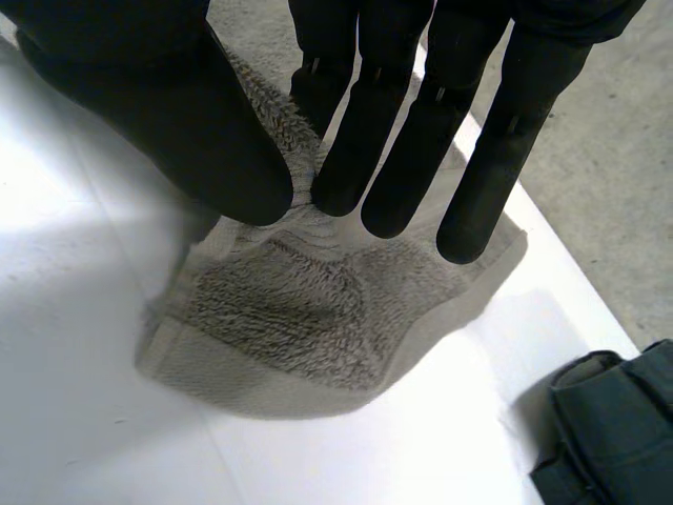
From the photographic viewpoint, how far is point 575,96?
0.513 metres

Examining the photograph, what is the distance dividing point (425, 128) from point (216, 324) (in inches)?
3.70

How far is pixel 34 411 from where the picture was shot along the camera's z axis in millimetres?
104

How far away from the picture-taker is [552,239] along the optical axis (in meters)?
0.523

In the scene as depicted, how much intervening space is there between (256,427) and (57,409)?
5.9 centimetres

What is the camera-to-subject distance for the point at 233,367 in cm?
13.9

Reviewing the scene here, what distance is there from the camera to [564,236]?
0.551 m

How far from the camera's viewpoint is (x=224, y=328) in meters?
0.142

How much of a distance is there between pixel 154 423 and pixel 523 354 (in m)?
0.253

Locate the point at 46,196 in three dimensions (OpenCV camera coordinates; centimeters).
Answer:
(-9.3, -1.7, 13.4)

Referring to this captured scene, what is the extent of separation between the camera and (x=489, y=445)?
0.213m

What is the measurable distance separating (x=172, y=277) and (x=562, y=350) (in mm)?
319

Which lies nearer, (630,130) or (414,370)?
(414,370)

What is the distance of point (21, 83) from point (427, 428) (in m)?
0.218

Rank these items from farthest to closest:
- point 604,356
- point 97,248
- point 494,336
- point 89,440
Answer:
point 604,356, point 494,336, point 97,248, point 89,440

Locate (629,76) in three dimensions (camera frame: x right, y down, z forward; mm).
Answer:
(345, -201, 477)

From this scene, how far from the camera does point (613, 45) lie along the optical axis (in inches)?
18.93

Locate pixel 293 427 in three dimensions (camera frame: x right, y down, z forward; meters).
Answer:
(-0.014, 0.064, 0.149)

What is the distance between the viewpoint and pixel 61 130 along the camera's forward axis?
0.150 metres

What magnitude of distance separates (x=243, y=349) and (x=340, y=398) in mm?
45

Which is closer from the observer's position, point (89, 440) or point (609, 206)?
point (89, 440)

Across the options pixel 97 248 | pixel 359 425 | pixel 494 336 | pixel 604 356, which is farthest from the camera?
pixel 604 356

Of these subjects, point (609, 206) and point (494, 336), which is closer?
point (494, 336)
